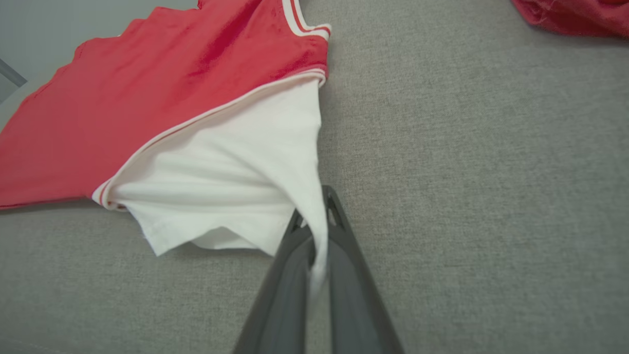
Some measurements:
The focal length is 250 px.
I'd like to know how much farther the surface at column 44, row 171 is than the surface at column 186, row 224 from where the camera is. Report lengths in centimeters. Roughly is fine. Tell me briefly.

Looks like 6 centimetres.

Please verify whether the lens is less than 47 centimetres from the surface at column 74, row 117. Answer yes or no.

Yes

Find how much deeper the surface at column 213, row 86 is than the surface at column 223, row 240 in this image. Report lengths in centimeters. Roughly is fine. Tell me briefly.

Estimated 6 centimetres.

How far does the surface at column 163, row 88 lie from the point of view of this shot, in centimeters? Roughly is fine. Tell me briefly.

Somewhere near 21 centimetres.

From this vantage point, how far off is the surface at column 68, row 204, in centimeters? Roughly is fine. Tell me briefly.

Roughly 19 centimetres from the viewpoint.

